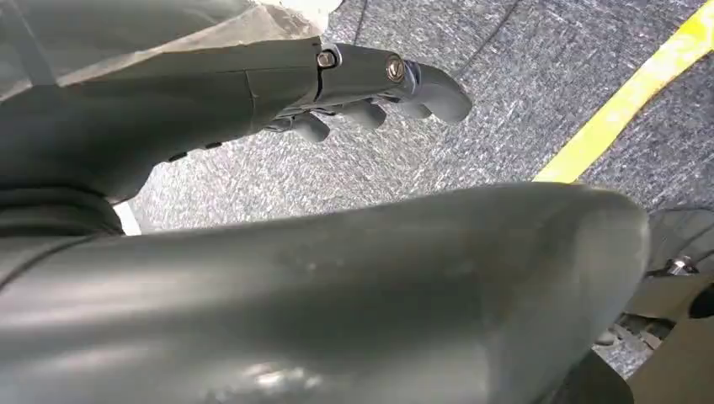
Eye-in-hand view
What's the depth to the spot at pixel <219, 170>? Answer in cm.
102.1
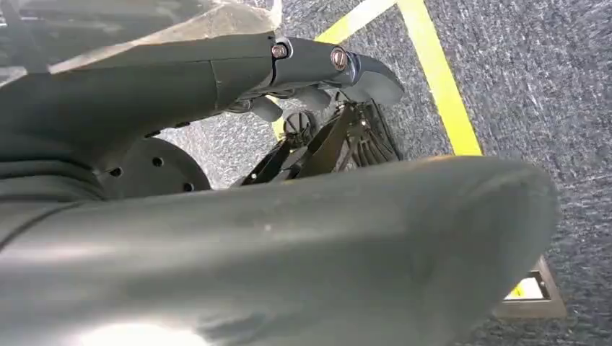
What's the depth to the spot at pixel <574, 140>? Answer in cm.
35.2
